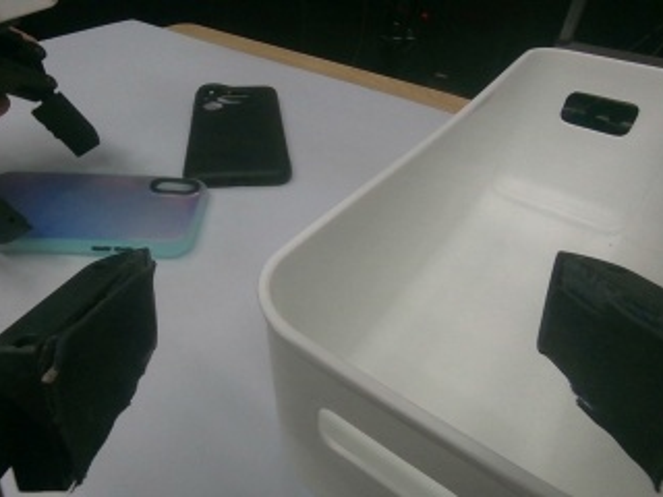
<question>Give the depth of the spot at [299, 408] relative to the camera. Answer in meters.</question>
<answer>I'd estimate 0.118 meters.</answer>
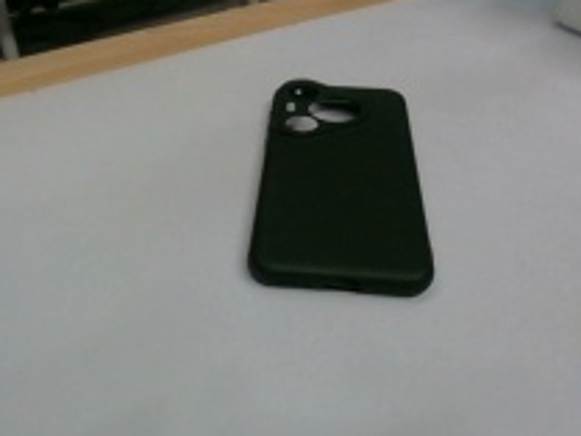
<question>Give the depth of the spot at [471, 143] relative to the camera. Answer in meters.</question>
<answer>I'd estimate 0.347 meters.</answer>
